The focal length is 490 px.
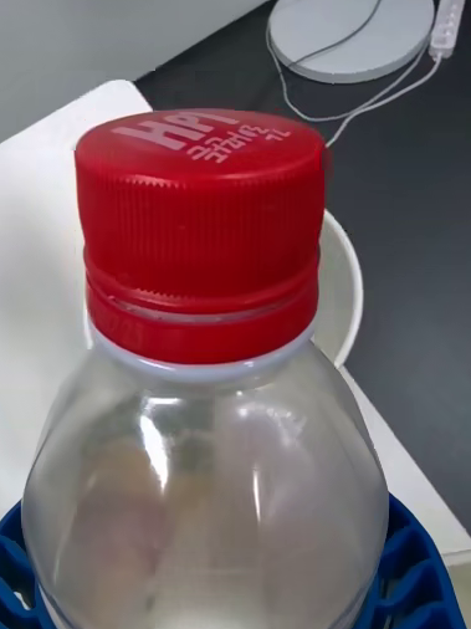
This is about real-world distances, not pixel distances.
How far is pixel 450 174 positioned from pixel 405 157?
0.463ft

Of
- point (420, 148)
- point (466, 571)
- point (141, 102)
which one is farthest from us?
point (420, 148)

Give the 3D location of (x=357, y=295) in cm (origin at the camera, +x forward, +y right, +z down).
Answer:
(34.3, 8.4, -1.3)

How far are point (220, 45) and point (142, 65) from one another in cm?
31.5

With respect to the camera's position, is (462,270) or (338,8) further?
(338,8)

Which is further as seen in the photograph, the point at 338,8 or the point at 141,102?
the point at 338,8

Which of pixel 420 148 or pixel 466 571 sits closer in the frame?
pixel 466 571

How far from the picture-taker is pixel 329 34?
5.609 ft

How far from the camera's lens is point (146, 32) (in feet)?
5.471

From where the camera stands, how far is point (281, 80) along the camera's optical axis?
1723mm

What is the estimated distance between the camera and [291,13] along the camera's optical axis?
1783 mm

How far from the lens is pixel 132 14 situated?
1.586 m

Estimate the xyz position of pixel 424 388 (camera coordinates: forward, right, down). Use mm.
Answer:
(1222, 463, 182)

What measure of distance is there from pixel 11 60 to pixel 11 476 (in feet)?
4.612

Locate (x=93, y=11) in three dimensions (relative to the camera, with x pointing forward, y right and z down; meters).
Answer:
(1.503, -0.447, -0.957)

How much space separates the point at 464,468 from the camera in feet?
3.730

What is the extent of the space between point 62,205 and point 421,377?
3.093ft

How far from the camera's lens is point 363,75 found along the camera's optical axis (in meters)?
1.640

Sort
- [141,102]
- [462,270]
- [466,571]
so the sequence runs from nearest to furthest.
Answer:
[466,571]
[141,102]
[462,270]

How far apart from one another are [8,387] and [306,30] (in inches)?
65.63

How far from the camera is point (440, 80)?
1.607 m

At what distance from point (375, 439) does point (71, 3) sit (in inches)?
61.35

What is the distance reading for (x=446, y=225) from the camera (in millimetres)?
1395
